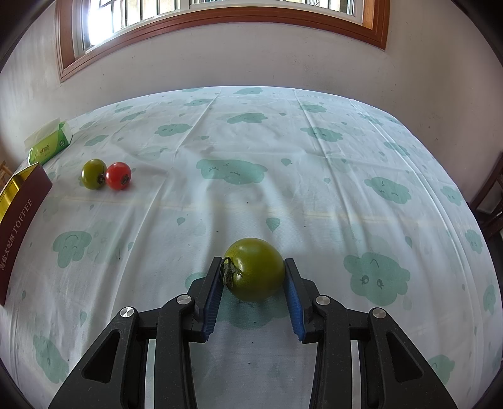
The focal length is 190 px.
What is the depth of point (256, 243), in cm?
10.7
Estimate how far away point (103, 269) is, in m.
0.118
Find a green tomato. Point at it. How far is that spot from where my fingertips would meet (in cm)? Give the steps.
Where the fingertips would meet: at (254, 266), depth ≈ 12.9 cm
Green tomato: at (254, 266), depth ≈ 9.6 cm
Forward = object depth - fingertip depth = 9.6 - 12.9 = -3.3 cm
Right of the fingertips ≈ 0.0 cm
Down from the fingertips ≈ -0.9 cm
Straight-line distance = sqrt(forward^2 + right^2 + down^2) = sqrt((-3.3)^2 + 0.0^2 + (-0.9)^2) = 3.4 cm
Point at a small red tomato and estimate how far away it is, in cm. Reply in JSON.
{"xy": [118, 176], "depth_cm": 16.3}
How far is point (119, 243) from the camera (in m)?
0.135
